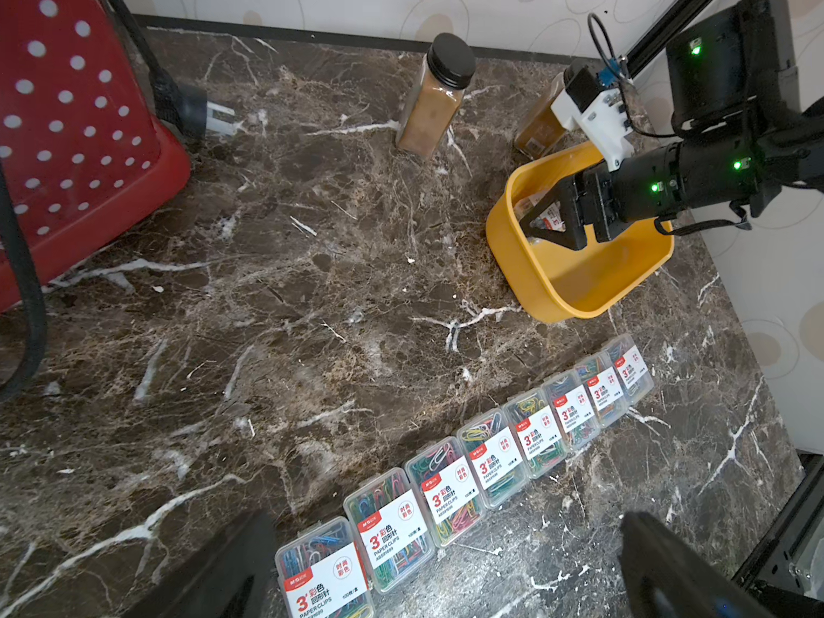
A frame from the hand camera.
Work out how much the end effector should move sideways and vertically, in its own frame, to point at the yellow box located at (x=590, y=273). right by 18.9 cm, down by 6.9 cm
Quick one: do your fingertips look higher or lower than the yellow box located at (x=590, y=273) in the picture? lower
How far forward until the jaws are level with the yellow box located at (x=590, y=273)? 38.2 cm
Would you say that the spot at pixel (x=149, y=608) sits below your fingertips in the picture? yes
